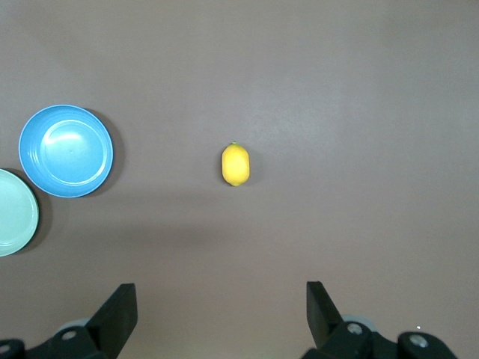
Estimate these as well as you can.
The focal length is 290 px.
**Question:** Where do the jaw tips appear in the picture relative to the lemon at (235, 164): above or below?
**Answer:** below

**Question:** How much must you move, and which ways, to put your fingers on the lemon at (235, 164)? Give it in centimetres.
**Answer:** right 0 centimeters, then up 4 centimeters, then forward 43 centimeters

